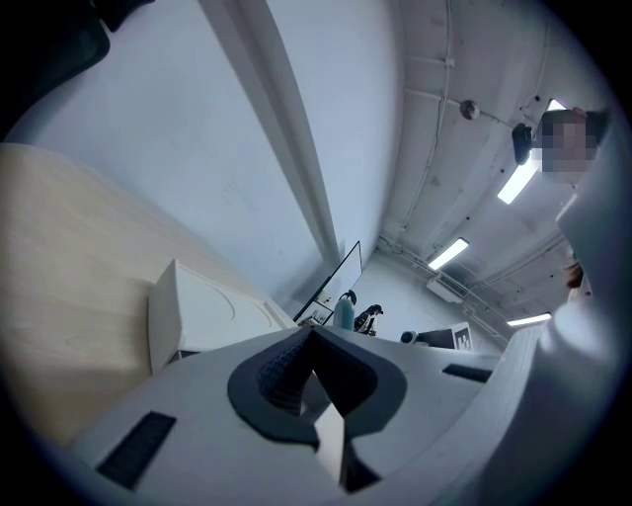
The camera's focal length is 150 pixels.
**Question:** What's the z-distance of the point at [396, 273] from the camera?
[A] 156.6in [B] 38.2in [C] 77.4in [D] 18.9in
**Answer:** A

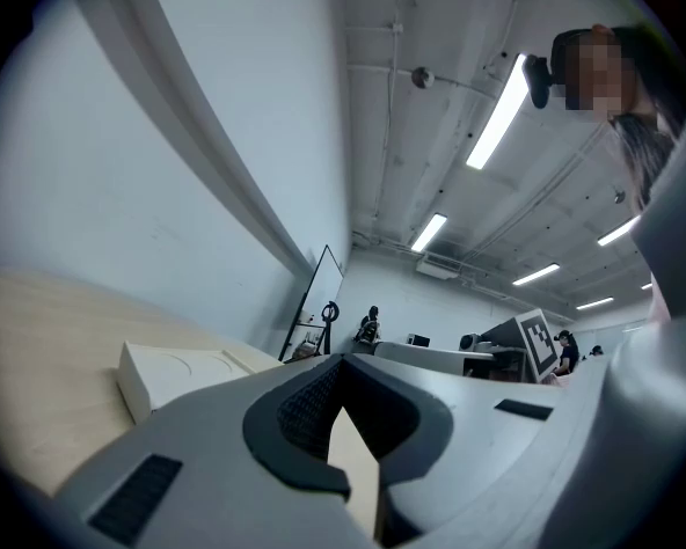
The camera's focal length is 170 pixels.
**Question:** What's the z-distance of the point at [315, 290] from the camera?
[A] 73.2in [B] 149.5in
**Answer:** A

